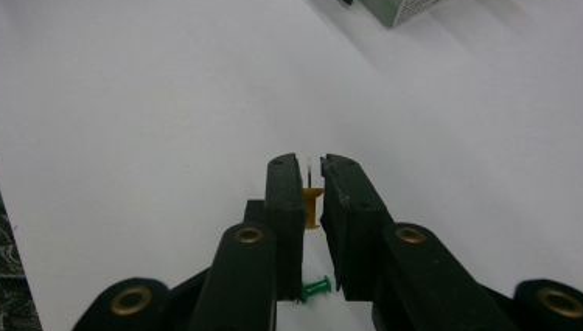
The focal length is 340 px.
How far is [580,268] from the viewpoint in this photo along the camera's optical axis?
137 mm

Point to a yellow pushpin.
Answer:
[311, 205]

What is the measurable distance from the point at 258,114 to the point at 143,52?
0.244 feet

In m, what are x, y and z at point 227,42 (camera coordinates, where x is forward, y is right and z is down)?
(0.179, -0.034, -0.066)

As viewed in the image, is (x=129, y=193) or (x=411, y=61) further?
(x=411, y=61)

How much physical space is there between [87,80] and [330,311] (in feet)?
0.537

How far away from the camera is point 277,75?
0.171 m

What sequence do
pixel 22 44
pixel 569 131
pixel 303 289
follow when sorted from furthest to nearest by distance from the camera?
pixel 22 44 > pixel 569 131 > pixel 303 289

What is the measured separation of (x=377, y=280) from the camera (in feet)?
0.254

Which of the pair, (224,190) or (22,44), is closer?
(224,190)

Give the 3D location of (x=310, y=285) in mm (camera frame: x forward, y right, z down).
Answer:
(135, 7, 48)

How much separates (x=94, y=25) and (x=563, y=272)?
25.5 cm

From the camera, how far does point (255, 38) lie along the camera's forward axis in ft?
0.591

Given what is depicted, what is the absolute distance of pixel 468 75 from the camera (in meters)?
0.170

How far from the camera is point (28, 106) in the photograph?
16.7cm

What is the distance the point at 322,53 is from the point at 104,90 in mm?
114

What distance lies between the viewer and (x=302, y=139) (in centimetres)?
15.9

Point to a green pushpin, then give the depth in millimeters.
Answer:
[314,288], 134 millimeters

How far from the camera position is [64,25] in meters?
0.186
